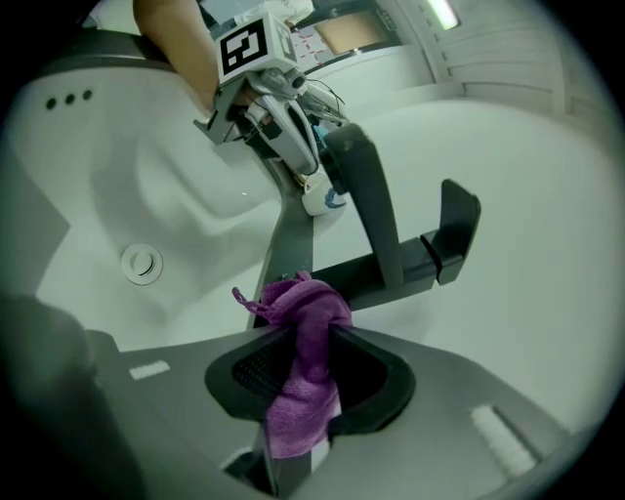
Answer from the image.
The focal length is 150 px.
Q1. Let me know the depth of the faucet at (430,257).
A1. 4.1 in.

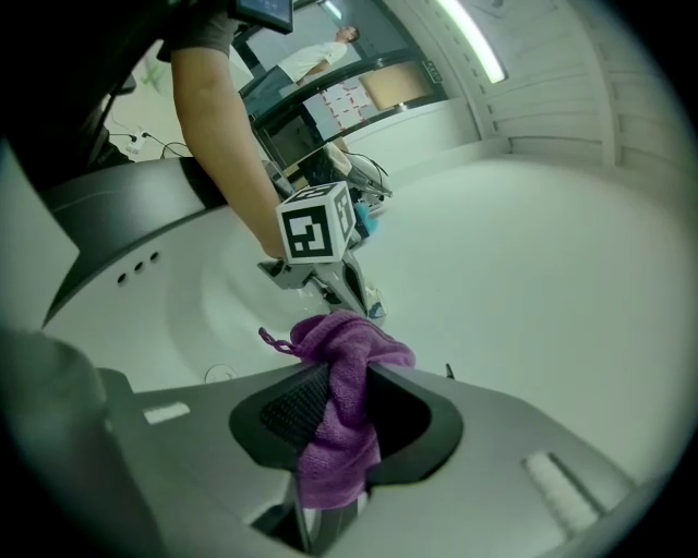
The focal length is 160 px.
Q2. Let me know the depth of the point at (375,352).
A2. 4.3 in.

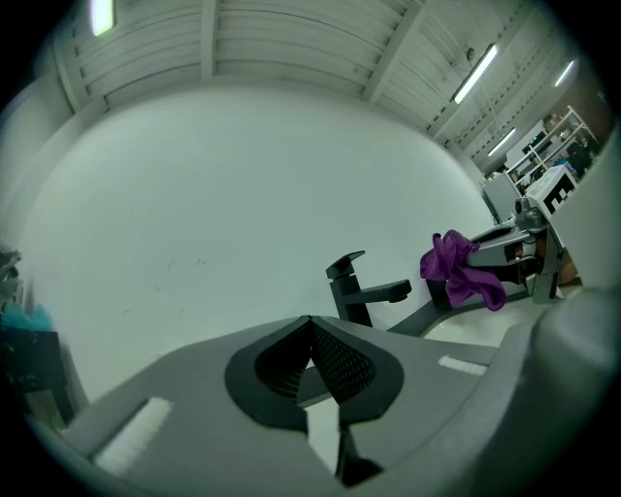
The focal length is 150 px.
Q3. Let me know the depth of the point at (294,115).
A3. 22.6 in.

